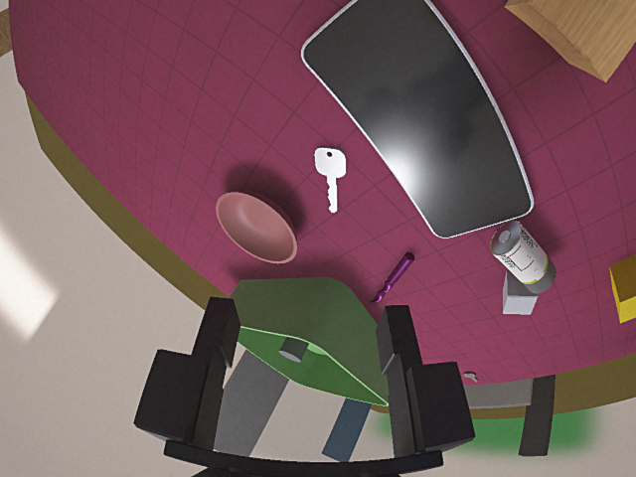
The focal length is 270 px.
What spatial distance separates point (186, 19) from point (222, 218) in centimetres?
17.0

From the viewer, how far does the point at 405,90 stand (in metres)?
0.111

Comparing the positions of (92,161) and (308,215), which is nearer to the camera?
(308,215)

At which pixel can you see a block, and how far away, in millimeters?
(517,296), 150 millimeters

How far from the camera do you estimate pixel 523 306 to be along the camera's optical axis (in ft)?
0.500

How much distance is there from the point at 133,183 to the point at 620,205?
49.8 centimetres

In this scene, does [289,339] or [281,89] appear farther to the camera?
[289,339]

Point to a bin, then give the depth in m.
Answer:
(318, 324), 0.236 m

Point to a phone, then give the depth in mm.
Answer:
(422,111), 115 mm

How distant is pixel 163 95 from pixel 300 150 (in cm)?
13.4

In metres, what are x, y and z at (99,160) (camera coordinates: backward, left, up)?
(-0.313, 0.341, 0.122)

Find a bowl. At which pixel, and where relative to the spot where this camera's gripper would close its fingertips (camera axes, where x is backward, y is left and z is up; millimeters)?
(257,226), offset (-133, 52, 46)

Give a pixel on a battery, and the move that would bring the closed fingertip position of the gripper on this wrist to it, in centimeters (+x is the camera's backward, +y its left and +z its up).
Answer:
(523,256), offset (-1.1, -12.4, 2.4)

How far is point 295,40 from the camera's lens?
0.118m

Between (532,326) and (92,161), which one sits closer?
(532,326)

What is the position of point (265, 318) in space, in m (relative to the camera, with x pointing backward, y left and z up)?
(-0.271, 0.055, -0.084)

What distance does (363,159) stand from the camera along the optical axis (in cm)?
15.9

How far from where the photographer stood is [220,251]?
0.333 meters

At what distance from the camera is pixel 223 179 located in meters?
0.226

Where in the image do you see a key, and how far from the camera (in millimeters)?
[331, 169], 171 millimeters

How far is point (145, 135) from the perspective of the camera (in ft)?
0.741

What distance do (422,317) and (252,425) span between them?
1.842 meters

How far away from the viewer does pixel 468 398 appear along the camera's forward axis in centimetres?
110.6
